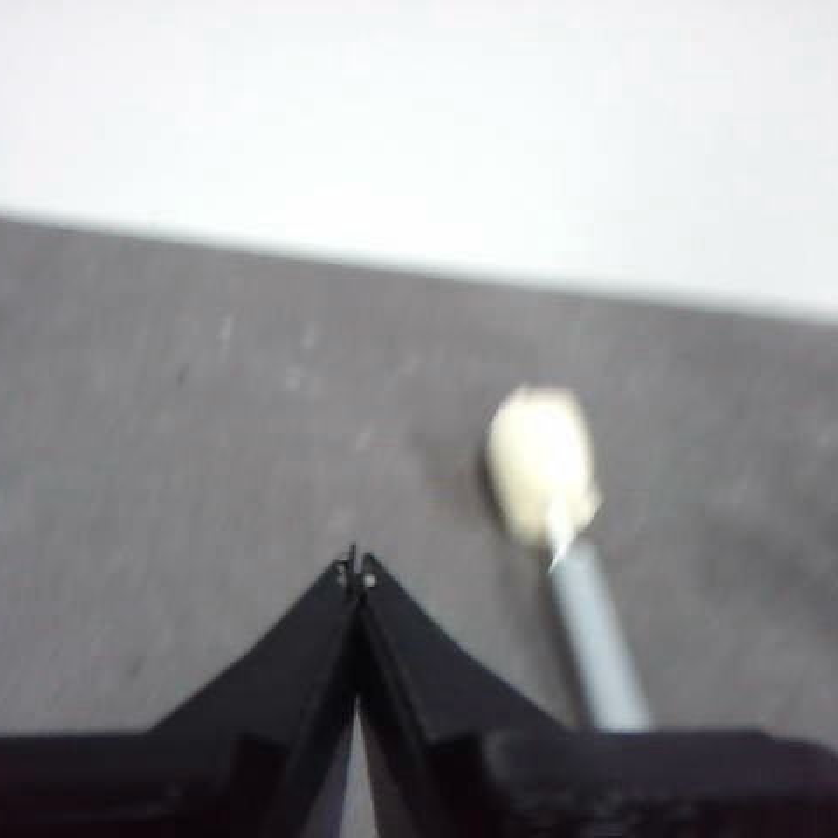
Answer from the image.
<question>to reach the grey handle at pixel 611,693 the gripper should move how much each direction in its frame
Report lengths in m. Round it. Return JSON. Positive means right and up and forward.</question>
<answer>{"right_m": 0.10, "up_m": -0.14, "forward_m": 0.16}</answer>
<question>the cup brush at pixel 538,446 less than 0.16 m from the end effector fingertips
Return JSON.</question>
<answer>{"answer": false}</answer>
